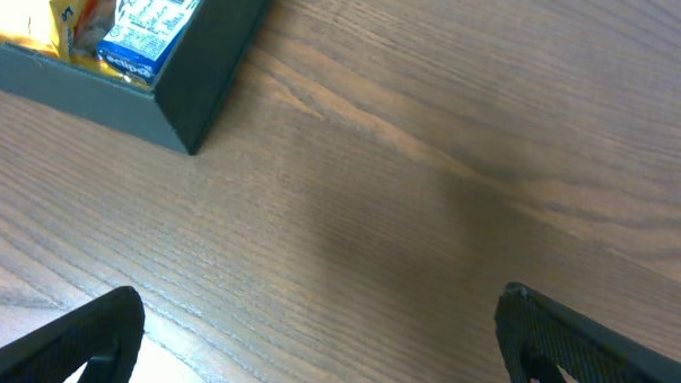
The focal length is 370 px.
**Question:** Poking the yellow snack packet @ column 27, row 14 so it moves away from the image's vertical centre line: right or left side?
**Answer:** right

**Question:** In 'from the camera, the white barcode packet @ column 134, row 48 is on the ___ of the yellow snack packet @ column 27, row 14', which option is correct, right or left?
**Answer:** right

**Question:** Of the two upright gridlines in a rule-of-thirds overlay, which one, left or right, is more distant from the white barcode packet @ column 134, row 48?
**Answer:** right

